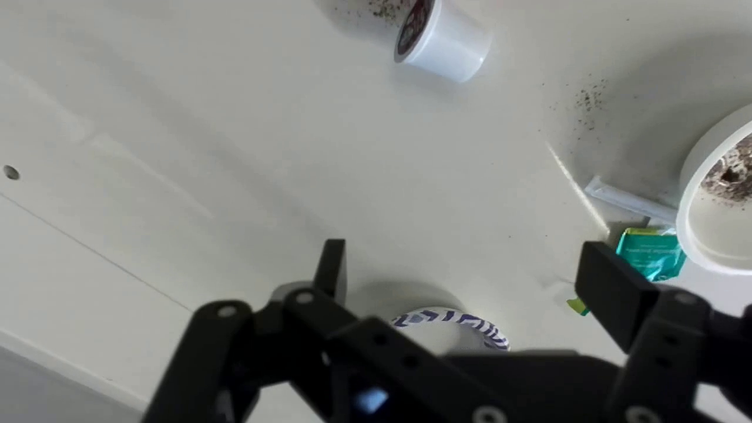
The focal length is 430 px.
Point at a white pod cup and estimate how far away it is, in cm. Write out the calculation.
Position in the image: (453, 50)
Opposite edges: (404, 24), (487, 52)
Size in pixels = √((487 - 404)² + (52 - 24)²) = 88 px
Physical size ≈ 5.7 cm
Distance = focal length · physical size / size in pixels = 430 · 5.7 / 88 = 27.9 cm
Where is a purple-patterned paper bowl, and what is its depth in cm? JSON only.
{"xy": [446, 315], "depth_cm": 40.6}
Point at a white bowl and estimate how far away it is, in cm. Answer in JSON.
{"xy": [692, 182], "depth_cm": 29.4}
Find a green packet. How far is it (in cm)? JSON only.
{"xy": [649, 252], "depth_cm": 38.8}
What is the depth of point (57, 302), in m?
0.47
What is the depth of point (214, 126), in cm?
33.9
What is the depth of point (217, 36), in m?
0.30
